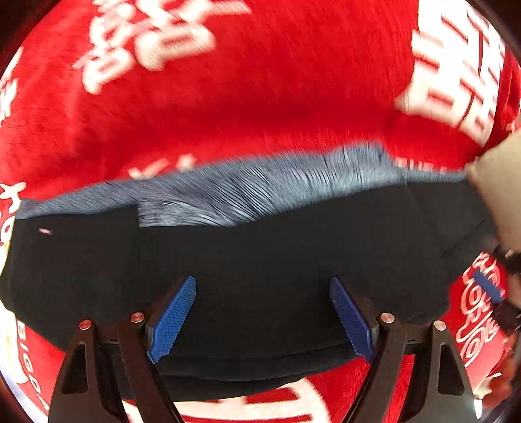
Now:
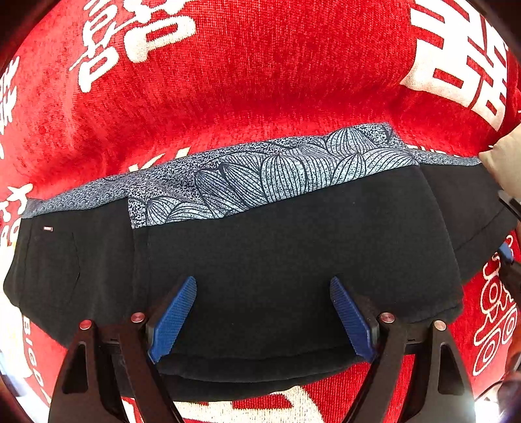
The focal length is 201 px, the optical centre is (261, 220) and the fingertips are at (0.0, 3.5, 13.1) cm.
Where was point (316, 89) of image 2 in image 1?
[318, 107]
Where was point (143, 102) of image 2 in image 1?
[149, 107]
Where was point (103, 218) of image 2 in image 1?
[108, 223]
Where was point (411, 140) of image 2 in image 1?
[402, 155]
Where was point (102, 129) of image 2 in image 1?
[105, 132]
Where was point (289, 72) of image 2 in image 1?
[295, 89]
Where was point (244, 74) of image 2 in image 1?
[252, 88]
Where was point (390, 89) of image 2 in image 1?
[385, 110]
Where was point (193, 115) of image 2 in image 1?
[198, 124]
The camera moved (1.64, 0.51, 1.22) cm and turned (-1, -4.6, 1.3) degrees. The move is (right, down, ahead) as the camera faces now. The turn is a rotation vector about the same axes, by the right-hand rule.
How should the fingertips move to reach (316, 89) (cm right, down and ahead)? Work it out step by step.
Same point in image 1: (318, 107)
Lens distortion: too large to triangulate
Depth by eye: about 15.6 cm
Right of the camera: about 5.3 cm
Down from the camera: about -12.5 cm
From the fingertips = (right, down, depth) - fingertips = (5.3, -12.5, 15.6) - (0.0, 3.5, 13.1) = (5.3, -16.0, 2.5) cm
Would closing now pinch that exact spot? no
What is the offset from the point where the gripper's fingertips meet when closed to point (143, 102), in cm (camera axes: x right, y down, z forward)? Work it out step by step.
Same point in image 1: (149, 107)
Lens distortion: too large to triangulate
Depth by eye: about 14.6 cm
Right of the camera: about -11.6 cm
Down from the camera: about -11.6 cm
From the fingertips = (right, down, depth) - fingertips = (-11.6, -11.6, 14.6) - (0.0, 3.5, 13.1) = (-11.6, -15.1, 1.5) cm
Would closing now pinch that exact spot? no
